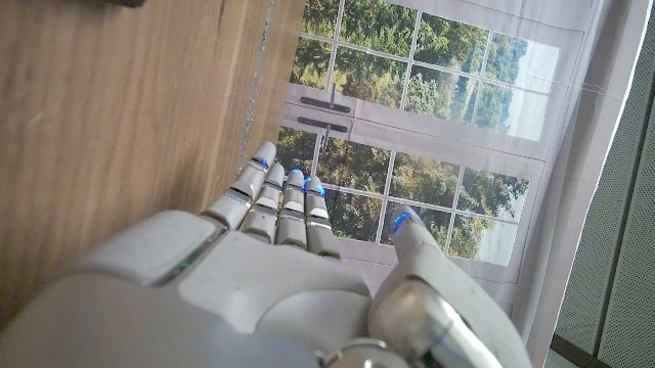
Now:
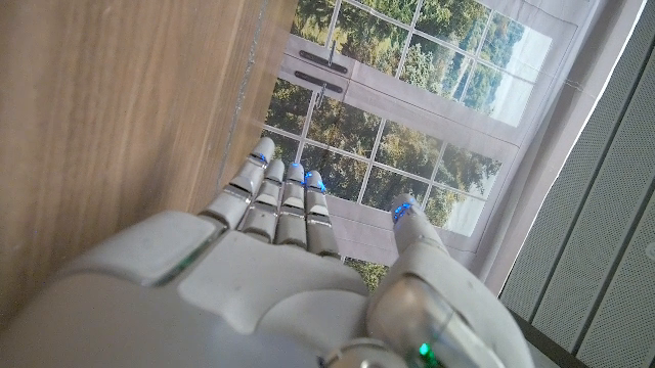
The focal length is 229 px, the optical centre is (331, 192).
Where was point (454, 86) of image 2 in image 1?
[463, 109]
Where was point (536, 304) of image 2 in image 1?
[598, 332]
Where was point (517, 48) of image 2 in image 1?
[523, 63]
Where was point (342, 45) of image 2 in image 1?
[342, 86]
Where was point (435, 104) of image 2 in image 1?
[445, 130]
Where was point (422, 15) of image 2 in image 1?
[419, 47]
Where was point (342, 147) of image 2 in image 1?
[353, 186]
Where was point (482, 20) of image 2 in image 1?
[481, 42]
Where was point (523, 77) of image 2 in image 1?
[535, 89]
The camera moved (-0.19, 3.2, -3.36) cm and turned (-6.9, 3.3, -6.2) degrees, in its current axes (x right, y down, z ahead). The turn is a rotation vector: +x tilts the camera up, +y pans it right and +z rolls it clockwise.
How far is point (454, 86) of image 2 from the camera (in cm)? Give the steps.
In image 1: (463, 109)
Lens distortion: small, but non-square pixels can throw off triangulation
Depth ≈ 62.9 cm
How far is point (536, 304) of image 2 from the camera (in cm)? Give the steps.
In image 1: (598, 332)
Lens distortion: small, but non-square pixels can throw off triangulation
Depth ≈ 119.9 cm
